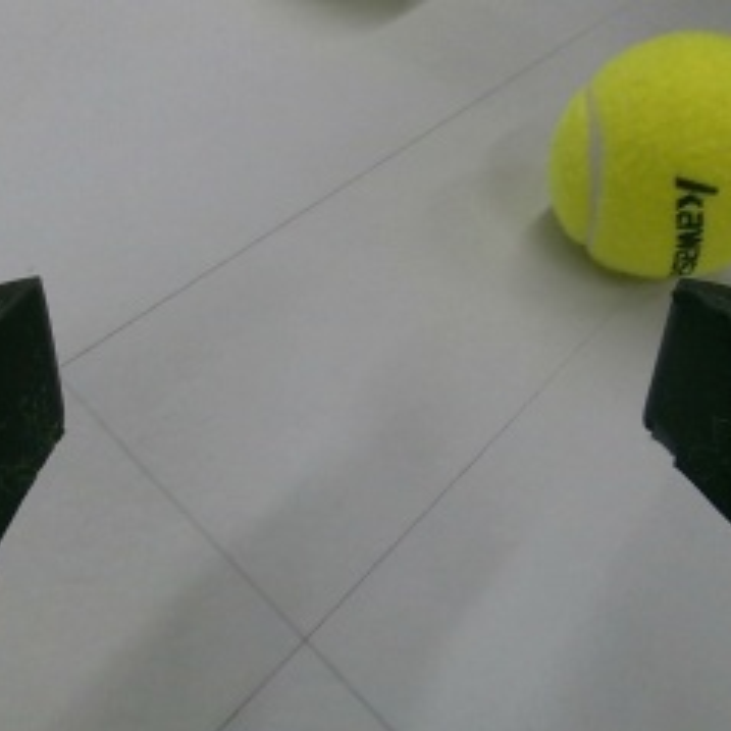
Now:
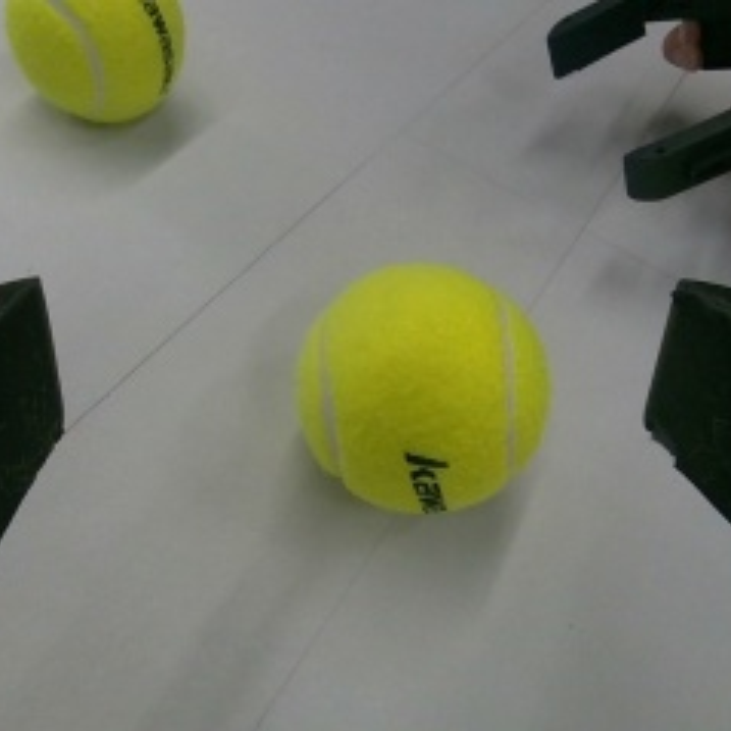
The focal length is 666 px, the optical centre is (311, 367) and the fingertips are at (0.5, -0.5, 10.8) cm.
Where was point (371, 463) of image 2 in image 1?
[638, 193]
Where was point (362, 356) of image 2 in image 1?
[639, 90]
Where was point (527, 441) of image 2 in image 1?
out of view
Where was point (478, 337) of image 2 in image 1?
out of view
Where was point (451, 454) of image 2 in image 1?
[723, 178]
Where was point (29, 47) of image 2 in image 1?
out of view
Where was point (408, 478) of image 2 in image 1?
[673, 207]
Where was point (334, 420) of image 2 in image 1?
[603, 155]
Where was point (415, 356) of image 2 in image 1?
[696, 83]
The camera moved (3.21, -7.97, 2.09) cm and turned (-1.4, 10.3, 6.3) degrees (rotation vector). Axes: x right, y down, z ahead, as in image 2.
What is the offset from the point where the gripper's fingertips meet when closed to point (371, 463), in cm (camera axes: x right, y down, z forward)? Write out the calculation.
In image 1: (638, 193)
Lens distortion: small
With the camera's turn undone = (638, 193) rotated by (1.4, -10.3, -6.3) degrees = (482, 161)
Parallax in y = 161 - 463 = -302 px
Pixels from centre = 161 - 367 = -206 px
Depth = (focal length · move down - pixels from centre · move ahead) / parallax = (666 · (-7.97) - (-206) · 2.09) / (-302) = (-5308.02 - (-430.54)) / (-302) = -4877.48 / (-302) = 16.2 cm
Right of the camera = (x - centre x) · depth / focal length = (371 - 311) · 16.2 / 666 = 1.5 cm
Down from the camera = (y - centre y) · depth / focal length = (463 - 367) · 16.2 / 666 = 2.3 cm
Offset = (right, down, depth) - fingertips = (1.5, 2.3, 16.2) - (0.5, -0.5, 10.8) = (1.0, 2.8, 5.4) cm
Between the fingers? no
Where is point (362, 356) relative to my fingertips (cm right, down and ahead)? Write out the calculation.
In image 1: (639, 90)
Lens distortion: small
With the camera's turn undone = (639, 90) rotated by (1.4, -10.3, -6.3) degrees = (473, 63)
Parallax in y = 63 - 356 = -293 px
Pixels from centre = 63 - 367 = -304 px
Depth = (focal length · move down - pixels from centre · move ahead) / parallax = (666 · (-7.97) - (-304) · 2.09) / (-293) = (-5308.02 - (-635.36)) / (-293) = -4672.66 / (-293) = 15.9 cm
Right of the camera = (x - centre x) · depth / focal length = (362 - 311) · 15.9 / 666 = 1.2 cm
Down from the camera = (y - centre y) · depth / focal length = (356 - 367) · 15.9 / 666 = -0.3 cm
Offset = (right, down, depth) - fingertips = (1.2, -0.3, 15.9) - (0.5, -0.5, 10.8) = (0.7, 0.2, 5.1) cm
Between the fingers? no
